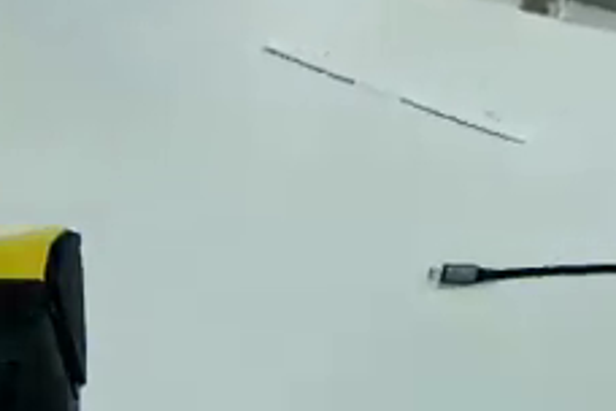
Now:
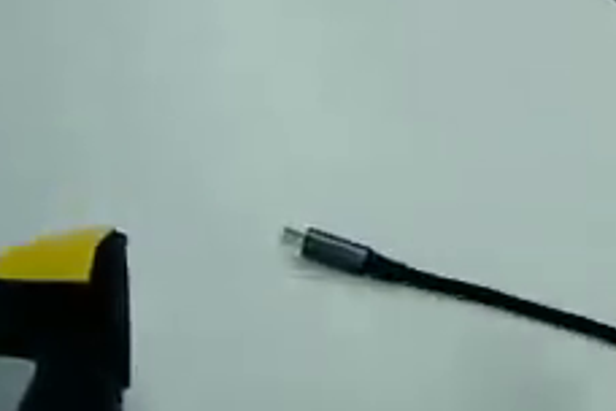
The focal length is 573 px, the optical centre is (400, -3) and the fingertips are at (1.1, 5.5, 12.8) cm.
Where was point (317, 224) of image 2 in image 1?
[446, 262]
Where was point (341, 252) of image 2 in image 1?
[464, 274]
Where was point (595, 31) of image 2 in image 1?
[484, 157]
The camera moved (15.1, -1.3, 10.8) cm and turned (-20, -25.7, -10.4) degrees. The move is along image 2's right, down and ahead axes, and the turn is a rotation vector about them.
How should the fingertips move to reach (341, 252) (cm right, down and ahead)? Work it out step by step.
Match in image 1: (464, 274)
Lens distortion: significant, but it mostly cancels in the depth
With the camera's turn undone = (464, 274) rotated by (20, 25.7, 10.4) degrees = (697, 106)
Disparity in x = 697 − 341 = 356 px
Pixels from centre = 697 − 400 = 297 px
Depth = (focal length × move right − pixels from centre × move ahead) / disparity = (573 × 15.1 − 297 × 10.8) / 356 = (8652.3 − 3207.6) / 356 = 5444.7 / 356 = 15.3 cm
Right of the camera ≈ -1.7 cm
Down from the camera ≈ 7.4 cm
Offset = (right, down, depth) − fingertips = (-1.7, 7.4, 15.3) − (1.1, 5.5, 12.8) = (-2.8, 1.9, 2.5) cm
Between the fingers? no
